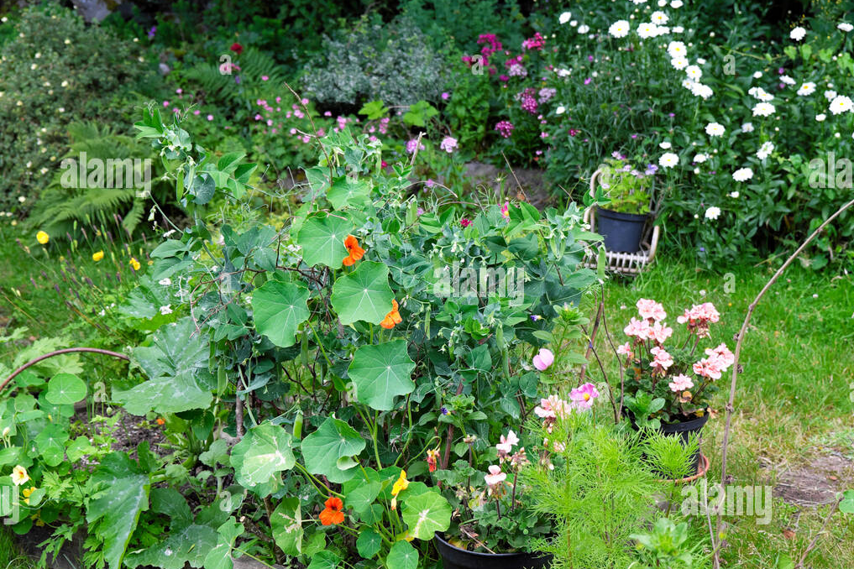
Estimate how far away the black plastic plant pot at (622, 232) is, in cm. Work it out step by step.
Edges: (596, 214), (649, 215)
Physical size ≈ 27.9 cm
Size in the image = √((649 - 596)² + (215 - 214)²) = 53 px
Focal length ≈ 800 px
Distance = focal length · physical size / size in the image = 800 · 27.9 / 53 = 421.1 cm
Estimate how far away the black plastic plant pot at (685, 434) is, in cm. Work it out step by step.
Edges: (693, 414), (693, 474)
Physical size ≈ 19.4 cm
Size in the image = 474 - 414 = 60 px
Distance = focal length · physical size / size in the image = 800 · 19.4 / 60 = 258.7 cm
